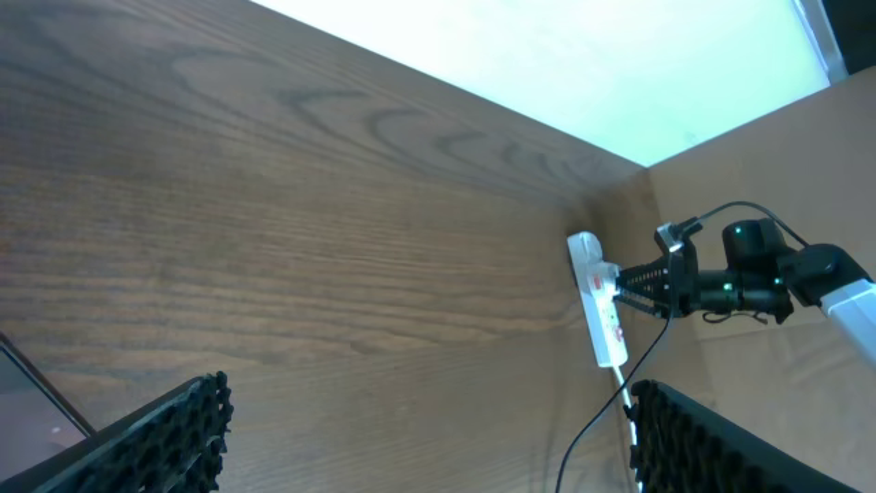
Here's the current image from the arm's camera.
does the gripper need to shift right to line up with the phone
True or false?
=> false
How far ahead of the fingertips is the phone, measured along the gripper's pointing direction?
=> 105 mm in the pointing direction.
